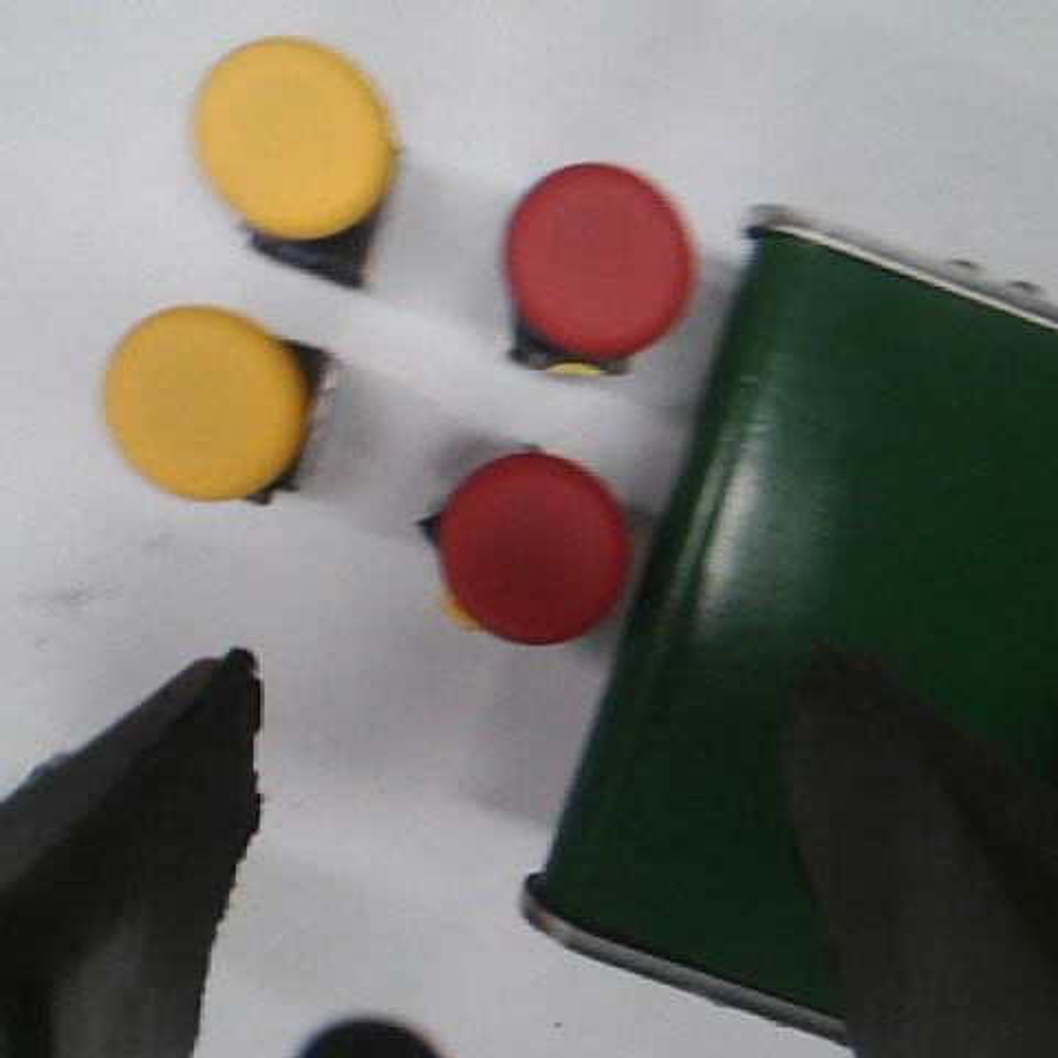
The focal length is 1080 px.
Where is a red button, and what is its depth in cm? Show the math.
Pixel: (532, 534)
Opposite edges: (455, 496), (614, 602)
Span in the image = sqrt((614 - 455)^2 + (602 - 496)^2) = 191 px
True span: about 3.8 cm
Distance = focal length * true span / span in the image = 1080 * 3.8 / 191 = 21.5 cm
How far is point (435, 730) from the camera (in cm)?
28.9
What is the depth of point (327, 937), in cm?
28.9
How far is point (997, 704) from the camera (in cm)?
22.6
